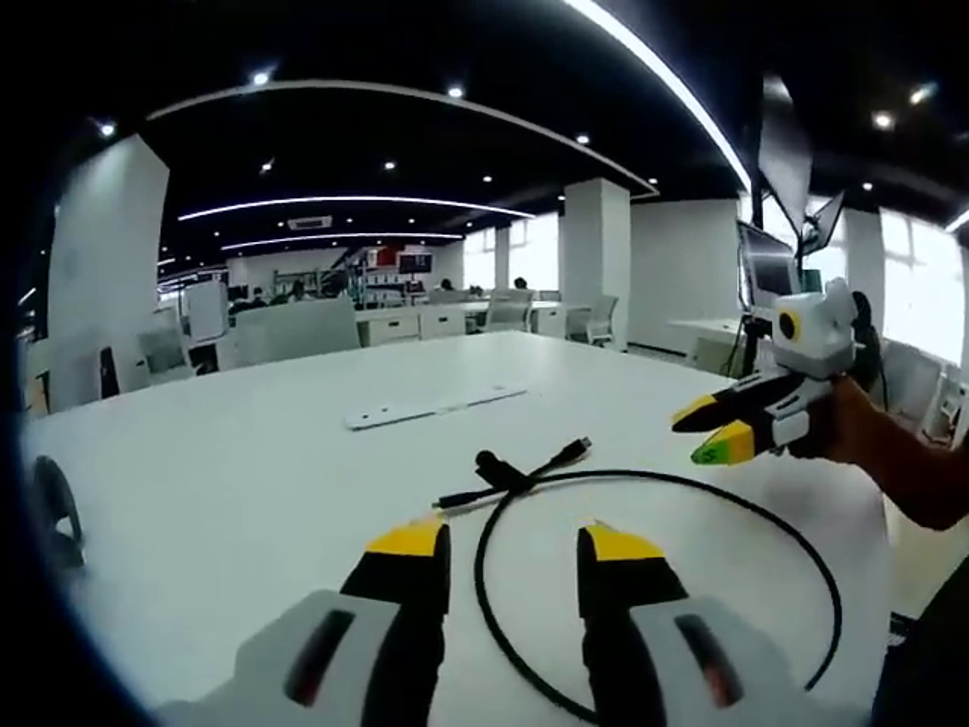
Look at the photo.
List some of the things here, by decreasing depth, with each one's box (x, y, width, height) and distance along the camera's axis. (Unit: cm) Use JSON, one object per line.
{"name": "black monitor", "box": [398, 254, 34, 20], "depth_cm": 513.2}
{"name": "white office chair", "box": [583, 295, 35, 52], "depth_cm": 360.1}
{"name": "white drawer cabinet", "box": [533, 307, 33, 31], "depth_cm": 320.8}
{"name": "white desk", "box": [356, 301, 234, 22], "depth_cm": 284.7}
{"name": "white office chair", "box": [481, 289, 52, 43], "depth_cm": 276.9}
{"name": "white drawer cabinet", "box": [419, 306, 47, 33], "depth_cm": 247.1}
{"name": "white drawer cabinet", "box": [368, 315, 51, 32], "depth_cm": 231.7}
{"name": "white office chair", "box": [236, 295, 124, 72], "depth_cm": 92.2}

